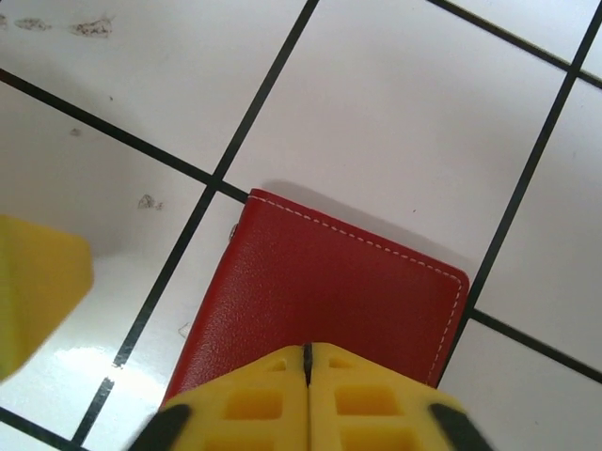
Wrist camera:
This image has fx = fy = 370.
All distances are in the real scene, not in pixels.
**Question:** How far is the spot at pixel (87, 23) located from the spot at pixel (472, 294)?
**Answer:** 17 cm

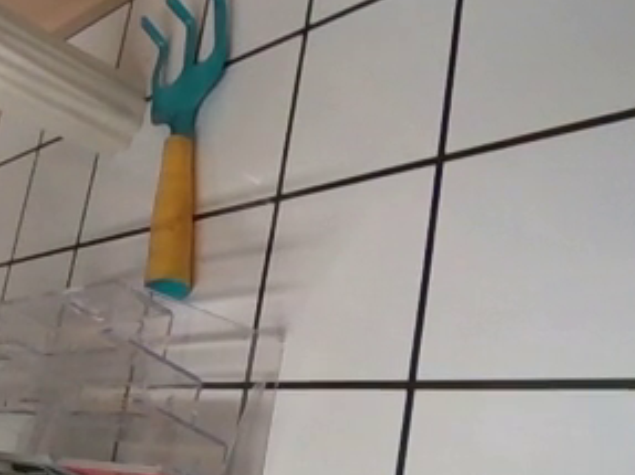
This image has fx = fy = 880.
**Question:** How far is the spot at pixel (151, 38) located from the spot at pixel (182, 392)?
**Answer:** 28 cm

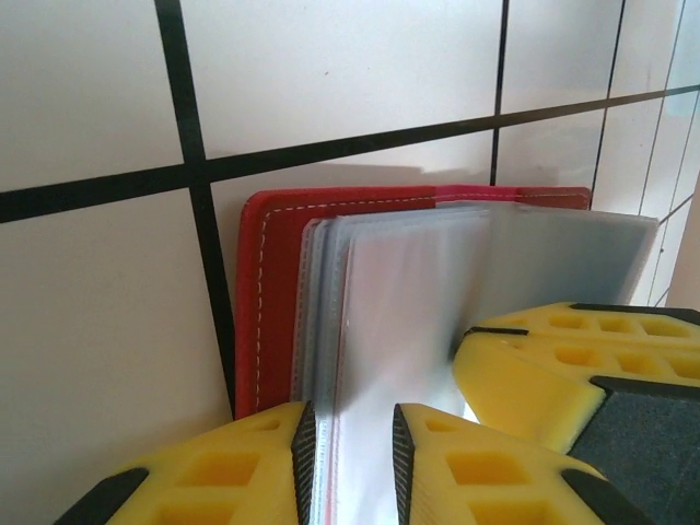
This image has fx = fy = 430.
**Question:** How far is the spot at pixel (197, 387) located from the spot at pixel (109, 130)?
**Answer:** 5 cm

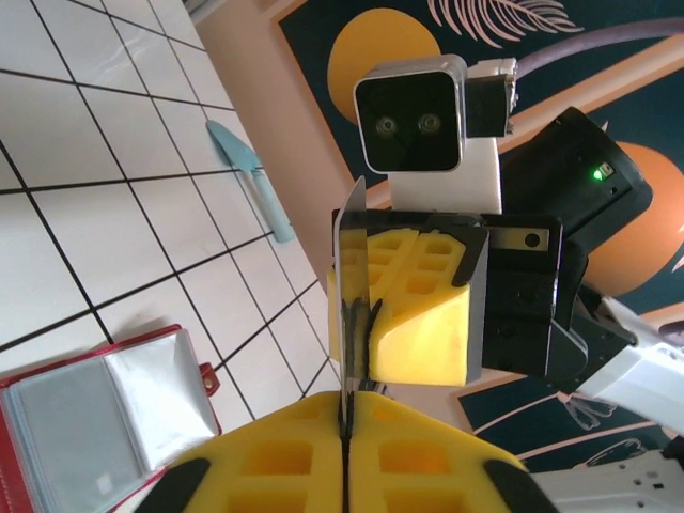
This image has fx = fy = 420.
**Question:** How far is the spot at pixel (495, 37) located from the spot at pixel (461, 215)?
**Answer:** 55 cm

